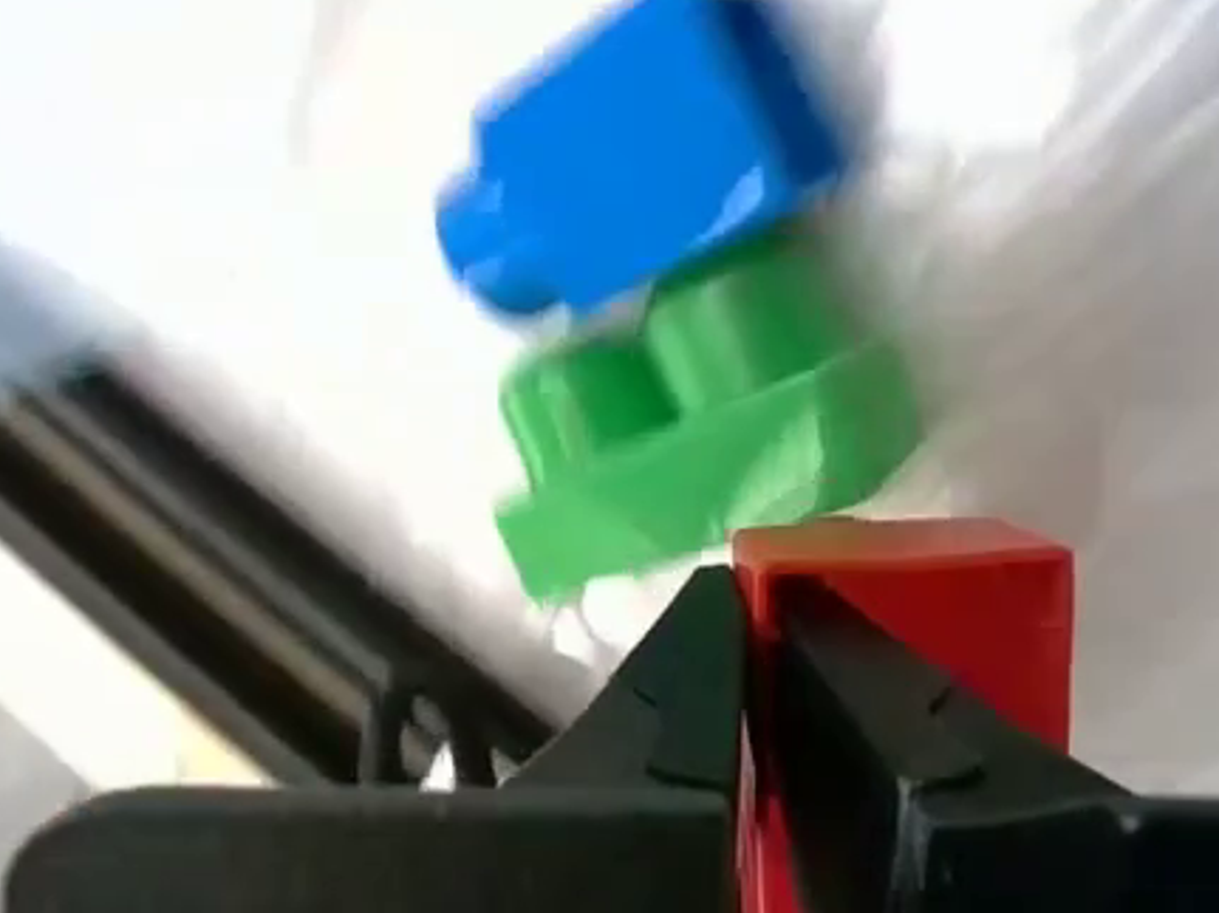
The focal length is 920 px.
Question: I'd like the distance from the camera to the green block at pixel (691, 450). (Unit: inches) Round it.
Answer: About 5 in.

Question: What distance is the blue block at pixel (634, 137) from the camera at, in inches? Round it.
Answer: Roughly 5 in.

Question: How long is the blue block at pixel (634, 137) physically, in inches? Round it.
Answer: I make the blue block at pixel (634, 137) about 2 in.

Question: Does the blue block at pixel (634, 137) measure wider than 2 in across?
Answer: no

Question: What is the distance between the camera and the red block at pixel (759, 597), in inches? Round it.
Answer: Its depth is about 4 in.

